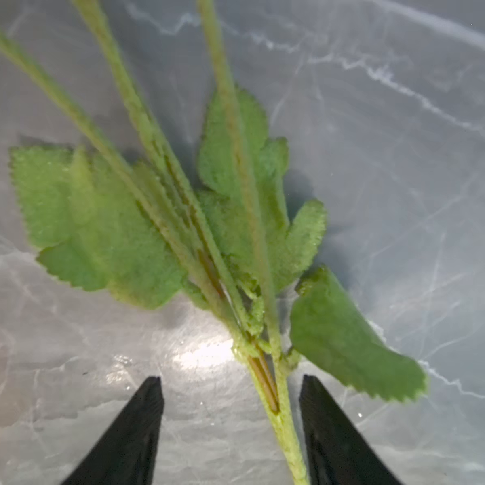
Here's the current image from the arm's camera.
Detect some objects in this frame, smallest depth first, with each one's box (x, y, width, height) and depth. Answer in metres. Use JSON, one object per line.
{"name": "green artificial plant stem", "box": [73, 0, 207, 414], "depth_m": 0.087}
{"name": "green artificial plant stem", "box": [197, 0, 111, 485], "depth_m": 0.123}

